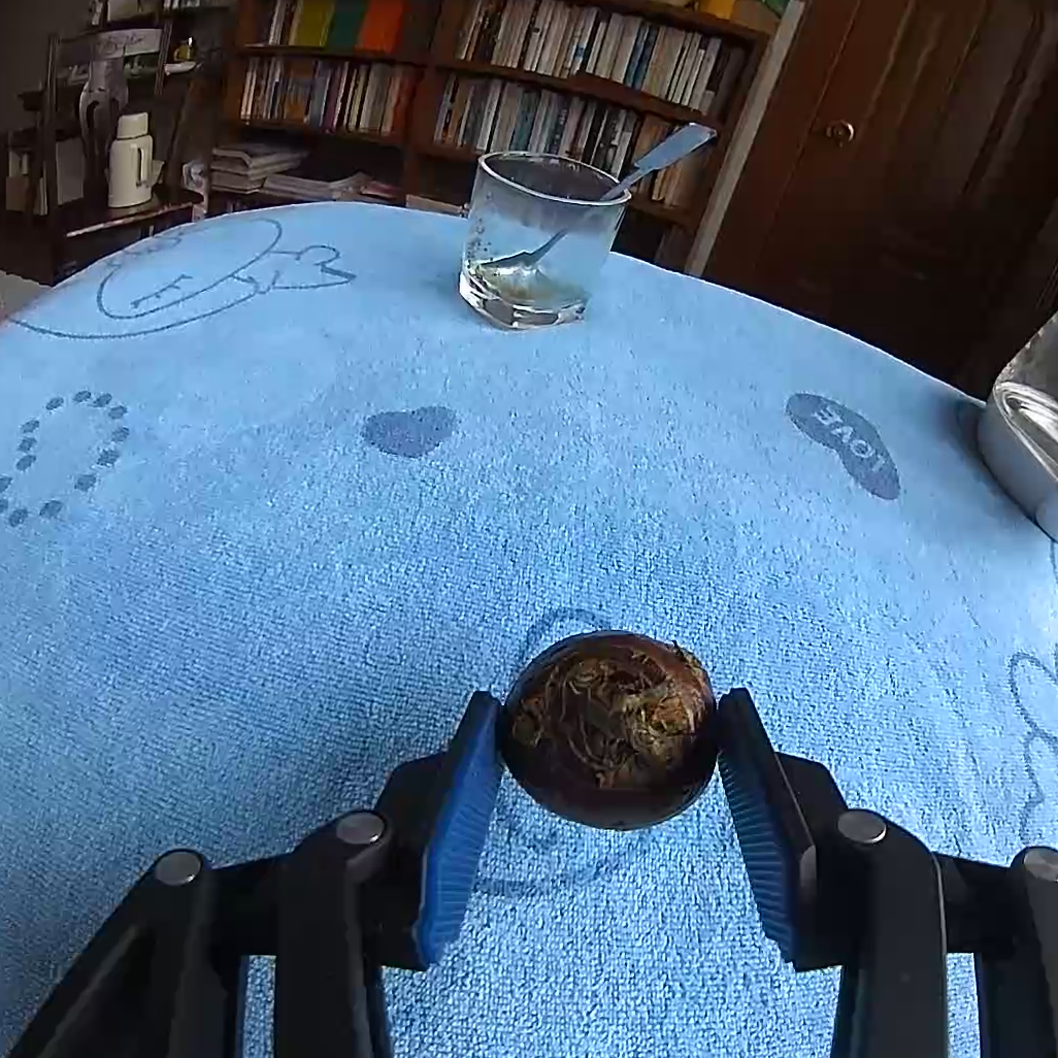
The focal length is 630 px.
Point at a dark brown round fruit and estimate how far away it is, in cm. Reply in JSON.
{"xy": [609, 747], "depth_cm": 10.7}
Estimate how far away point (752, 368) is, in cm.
33.3
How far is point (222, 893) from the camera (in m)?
0.063
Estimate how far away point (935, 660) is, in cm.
21.0
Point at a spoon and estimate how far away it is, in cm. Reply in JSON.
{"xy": [667, 153], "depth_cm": 22.6}
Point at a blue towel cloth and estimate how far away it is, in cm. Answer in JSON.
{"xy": [205, 535], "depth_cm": 15.6}
